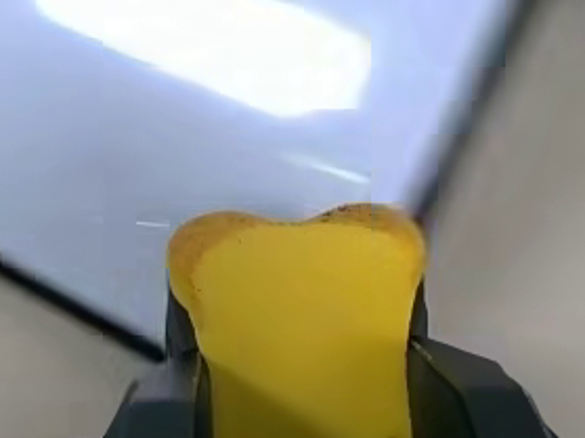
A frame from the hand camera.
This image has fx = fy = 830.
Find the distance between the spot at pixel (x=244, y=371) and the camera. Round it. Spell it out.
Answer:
Nine centimetres.
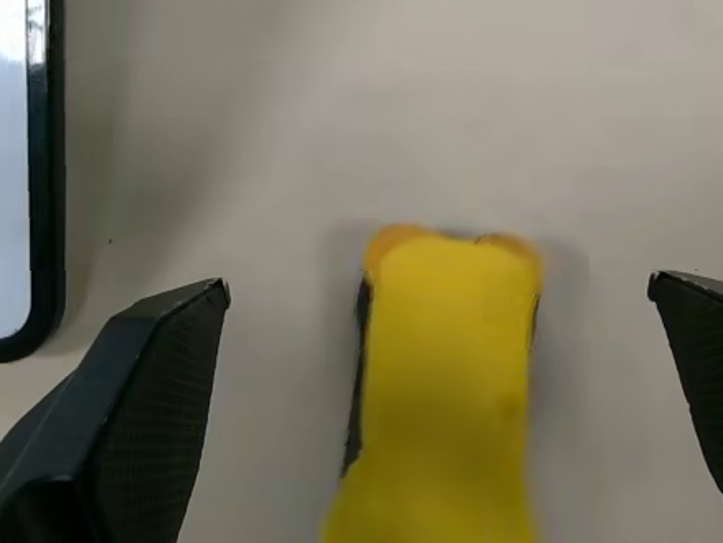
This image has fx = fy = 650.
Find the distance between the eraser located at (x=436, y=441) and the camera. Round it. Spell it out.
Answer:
Thirteen centimetres.
